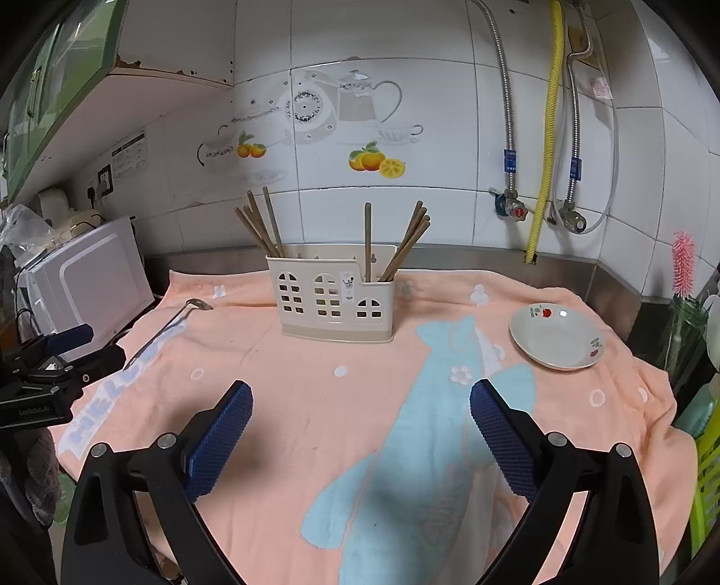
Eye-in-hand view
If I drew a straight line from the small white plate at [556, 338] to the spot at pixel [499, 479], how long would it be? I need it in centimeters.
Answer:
29.5 cm
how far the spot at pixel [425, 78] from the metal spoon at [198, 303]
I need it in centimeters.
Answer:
62.1 cm
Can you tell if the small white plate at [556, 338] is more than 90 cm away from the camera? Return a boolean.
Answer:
false
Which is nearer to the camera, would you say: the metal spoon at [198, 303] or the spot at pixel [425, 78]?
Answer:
the spot at pixel [425, 78]
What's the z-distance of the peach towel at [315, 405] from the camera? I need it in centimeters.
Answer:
33.6 cm
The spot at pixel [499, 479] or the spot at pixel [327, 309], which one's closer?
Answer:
the spot at pixel [499, 479]
